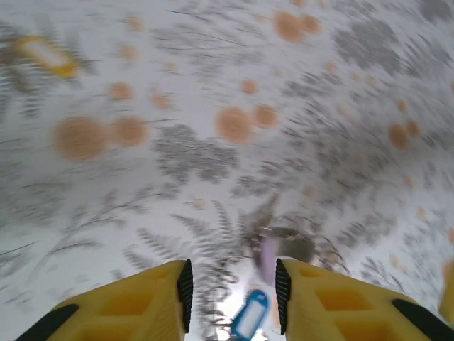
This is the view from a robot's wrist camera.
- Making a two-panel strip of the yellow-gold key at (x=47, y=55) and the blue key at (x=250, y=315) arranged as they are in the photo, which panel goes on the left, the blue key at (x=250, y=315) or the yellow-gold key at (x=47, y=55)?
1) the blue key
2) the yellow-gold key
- 2
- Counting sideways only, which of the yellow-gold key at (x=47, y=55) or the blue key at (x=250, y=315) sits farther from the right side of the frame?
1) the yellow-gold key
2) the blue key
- 1
